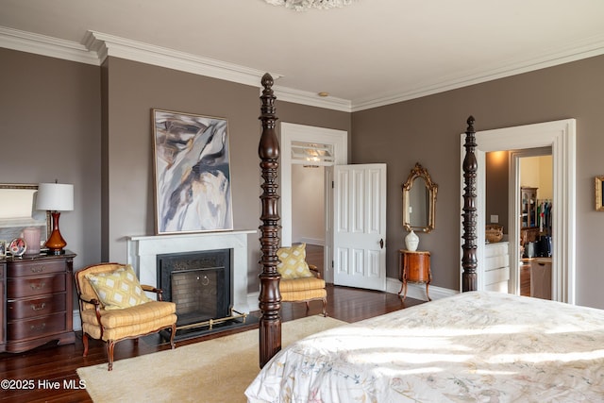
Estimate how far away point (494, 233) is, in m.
5.969
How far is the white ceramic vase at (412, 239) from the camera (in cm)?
569.9
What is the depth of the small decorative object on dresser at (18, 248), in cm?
374.5
